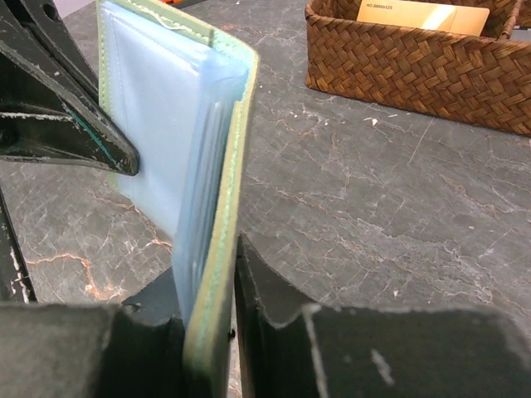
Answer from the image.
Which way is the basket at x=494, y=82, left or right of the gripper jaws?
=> right
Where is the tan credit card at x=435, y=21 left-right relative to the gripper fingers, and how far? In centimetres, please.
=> 19.4 cm to the right
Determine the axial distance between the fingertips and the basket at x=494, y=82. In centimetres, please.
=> 14.9 cm
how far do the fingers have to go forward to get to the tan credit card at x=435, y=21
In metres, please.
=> 0.252 m
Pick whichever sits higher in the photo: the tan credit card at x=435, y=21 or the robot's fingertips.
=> the tan credit card at x=435, y=21
